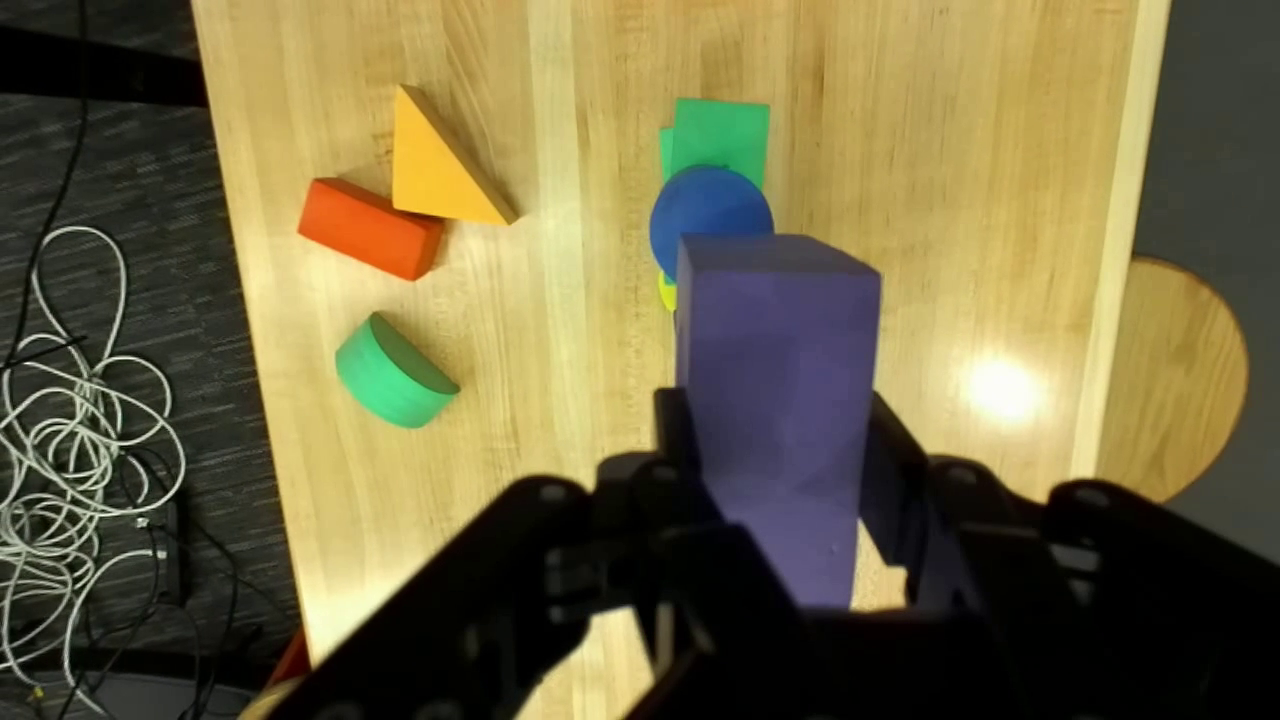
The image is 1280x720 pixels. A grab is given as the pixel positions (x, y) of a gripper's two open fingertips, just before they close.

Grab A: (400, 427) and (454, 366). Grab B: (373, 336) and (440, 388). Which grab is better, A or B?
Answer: A

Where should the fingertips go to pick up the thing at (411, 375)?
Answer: [[354, 319], [458, 403]]

